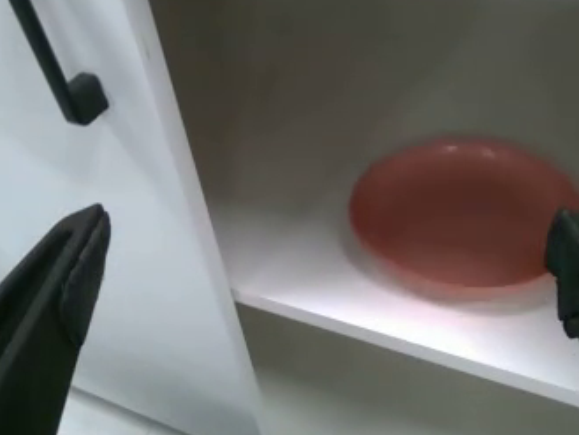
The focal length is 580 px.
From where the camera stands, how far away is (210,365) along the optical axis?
0.472 meters

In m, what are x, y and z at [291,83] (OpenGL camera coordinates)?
(0.001, 0.135, -0.583)

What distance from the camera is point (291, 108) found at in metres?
0.556

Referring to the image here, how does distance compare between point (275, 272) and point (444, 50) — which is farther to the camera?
point (444, 50)

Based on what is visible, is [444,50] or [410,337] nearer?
[410,337]

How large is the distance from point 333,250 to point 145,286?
0.143 meters

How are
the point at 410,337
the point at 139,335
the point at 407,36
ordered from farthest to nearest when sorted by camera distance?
1. the point at 407,36
2. the point at 139,335
3. the point at 410,337

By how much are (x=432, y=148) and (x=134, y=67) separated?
285 mm

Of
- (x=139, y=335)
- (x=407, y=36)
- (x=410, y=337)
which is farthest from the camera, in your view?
(x=407, y=36)

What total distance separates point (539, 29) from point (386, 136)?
0.728 feet

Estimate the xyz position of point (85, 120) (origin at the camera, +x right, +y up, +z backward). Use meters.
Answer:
(-0.098, 0.046, -0.274)

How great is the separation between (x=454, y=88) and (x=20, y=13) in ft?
1.351

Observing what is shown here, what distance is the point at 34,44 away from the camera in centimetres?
24.4

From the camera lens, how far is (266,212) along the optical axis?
47.4cm

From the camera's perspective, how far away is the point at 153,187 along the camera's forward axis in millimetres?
311

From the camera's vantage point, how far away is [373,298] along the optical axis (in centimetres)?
40.8

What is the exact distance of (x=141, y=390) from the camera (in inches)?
23.57

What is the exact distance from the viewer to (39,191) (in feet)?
1.186

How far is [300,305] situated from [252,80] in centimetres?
27.9

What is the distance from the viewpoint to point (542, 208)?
425 mm

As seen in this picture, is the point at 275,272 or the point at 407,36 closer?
the point at 275,272

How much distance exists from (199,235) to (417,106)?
0.926 ft

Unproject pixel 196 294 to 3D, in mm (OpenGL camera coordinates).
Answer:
(-64, -54, -388)
